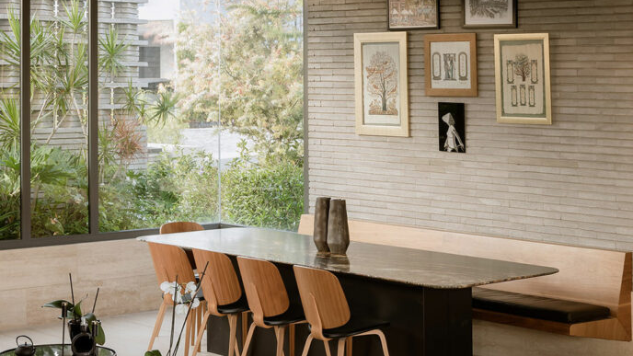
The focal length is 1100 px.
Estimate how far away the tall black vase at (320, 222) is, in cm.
732.4
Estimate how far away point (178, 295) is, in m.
5.910
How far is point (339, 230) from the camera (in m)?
7.258
